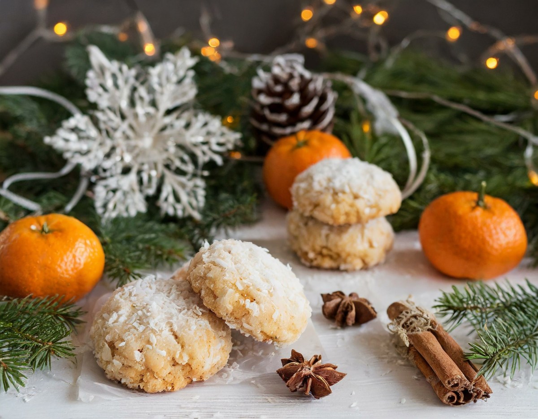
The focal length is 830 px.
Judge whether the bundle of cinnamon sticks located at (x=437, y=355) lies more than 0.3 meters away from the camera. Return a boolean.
True
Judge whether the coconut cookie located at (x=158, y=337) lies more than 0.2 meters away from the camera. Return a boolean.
True
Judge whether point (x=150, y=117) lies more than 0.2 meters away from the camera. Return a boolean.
True
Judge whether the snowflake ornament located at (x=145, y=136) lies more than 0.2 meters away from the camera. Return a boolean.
True
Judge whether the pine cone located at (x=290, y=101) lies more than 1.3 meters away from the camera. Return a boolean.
False
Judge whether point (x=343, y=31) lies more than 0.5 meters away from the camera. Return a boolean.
True
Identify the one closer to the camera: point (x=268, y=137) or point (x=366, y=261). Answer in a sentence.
Point (x=366, y=261) is the nearer one.
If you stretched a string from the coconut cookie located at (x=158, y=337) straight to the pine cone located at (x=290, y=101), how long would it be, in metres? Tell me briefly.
Roughly 0.226 meters.
